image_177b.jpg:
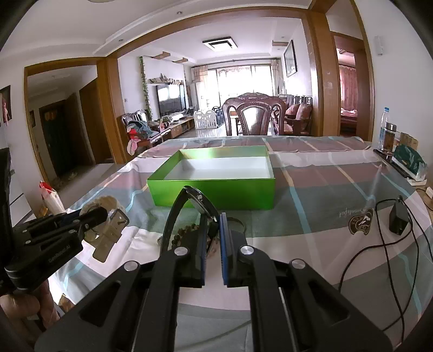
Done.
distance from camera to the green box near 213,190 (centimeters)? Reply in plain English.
The image puts the green box near 213,190 at a depth of 33.0 centimetres.
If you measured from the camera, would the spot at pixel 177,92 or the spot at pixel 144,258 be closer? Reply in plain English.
Between the spot at pixel 144,258 and the spot at pixel 177,92, the nearer to the camera turns out to be the spot at pixel 144,258.
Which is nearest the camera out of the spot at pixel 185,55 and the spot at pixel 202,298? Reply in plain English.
Checking the spot at pixel 185,55 against the spot at pixel 202,298, the one with less depth is the spot at pixel 202,298.
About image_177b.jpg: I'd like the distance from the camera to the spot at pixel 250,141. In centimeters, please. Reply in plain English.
The distance from the camera to the spot at pixel 250,141 is 76.0 centimetres.
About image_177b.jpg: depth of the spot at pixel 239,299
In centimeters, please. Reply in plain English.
From where the picture was taken, the spot at pixel 239,299 is about 17.5 centimetres away.
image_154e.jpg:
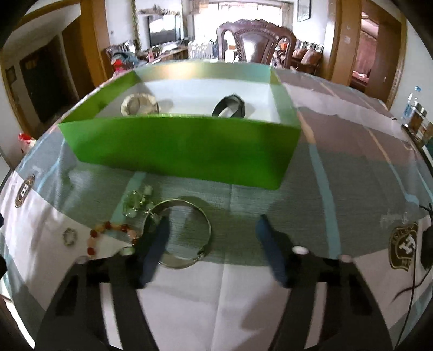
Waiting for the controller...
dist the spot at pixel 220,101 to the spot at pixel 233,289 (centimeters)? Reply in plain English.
The estimated distance from the spot at pixel 233,289 to the spot at pixel 220,101 is 23.4 centimetres.
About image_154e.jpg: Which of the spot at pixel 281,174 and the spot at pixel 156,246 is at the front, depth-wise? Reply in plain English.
Of the spot at pixel 281,174 and the spot at pixel 156,246, the one in front from the camera's view is the spot at pixel 156,246.
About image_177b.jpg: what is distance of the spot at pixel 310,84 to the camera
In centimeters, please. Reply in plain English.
In camera coordinates, the spot at pixel 310,84 has a depth of 225.4 centimetres.
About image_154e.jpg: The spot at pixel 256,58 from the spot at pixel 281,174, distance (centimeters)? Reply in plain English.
Between the spot at pixel 256,58 and the spot at pixel 281,174, the distance is 90.3 centimetres.
